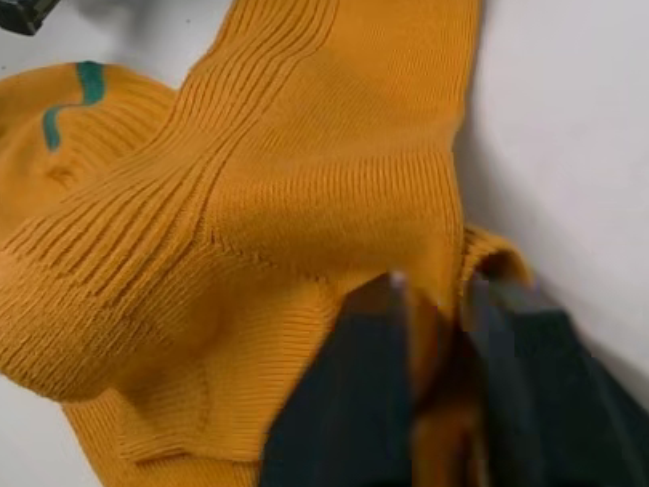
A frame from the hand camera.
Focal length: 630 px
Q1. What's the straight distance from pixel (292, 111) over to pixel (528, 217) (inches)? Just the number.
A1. 2.4

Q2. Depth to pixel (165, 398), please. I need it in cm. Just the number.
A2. 13.1

